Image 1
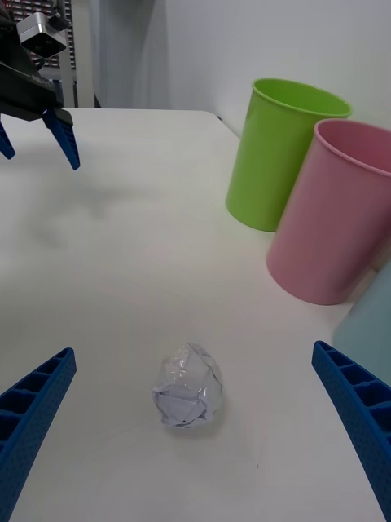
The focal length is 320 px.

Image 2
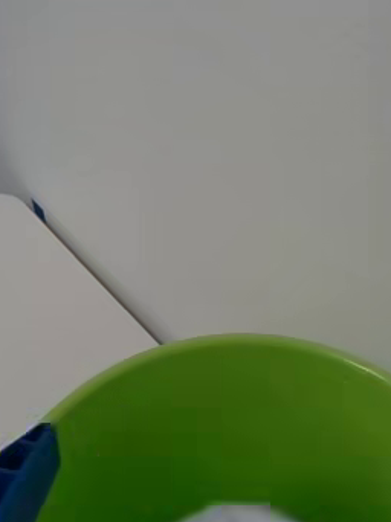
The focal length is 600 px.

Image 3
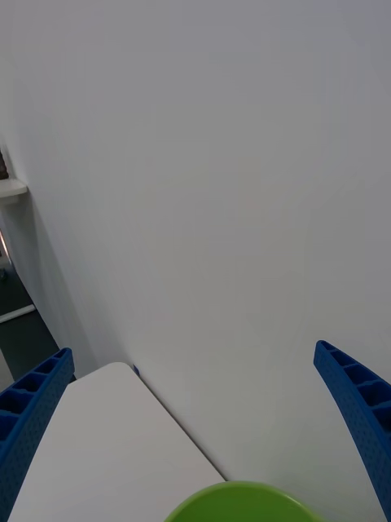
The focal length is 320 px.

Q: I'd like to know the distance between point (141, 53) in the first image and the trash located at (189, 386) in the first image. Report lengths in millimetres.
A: Looks like 1767 millimetres.
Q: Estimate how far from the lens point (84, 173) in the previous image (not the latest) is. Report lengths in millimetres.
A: Looks like 523 millimetres.
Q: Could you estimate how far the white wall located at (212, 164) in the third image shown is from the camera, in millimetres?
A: Its depth is about 310 millimetres.
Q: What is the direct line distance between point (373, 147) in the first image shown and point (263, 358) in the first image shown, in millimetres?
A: It's about 341 millimetres.
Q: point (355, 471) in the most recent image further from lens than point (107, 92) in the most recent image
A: no
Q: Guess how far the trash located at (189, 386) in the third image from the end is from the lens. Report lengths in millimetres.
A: Around 299 millimetres.
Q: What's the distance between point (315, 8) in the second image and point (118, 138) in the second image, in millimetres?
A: Around 222 millimetres, point to point.
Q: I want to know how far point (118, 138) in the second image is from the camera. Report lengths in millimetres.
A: 443 millimetres from the camera.
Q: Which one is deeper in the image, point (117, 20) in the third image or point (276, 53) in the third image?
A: Point (117, 20) in the third image, I'd say.
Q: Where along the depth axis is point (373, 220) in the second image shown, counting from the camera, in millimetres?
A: About 271 millimetres from the camera.
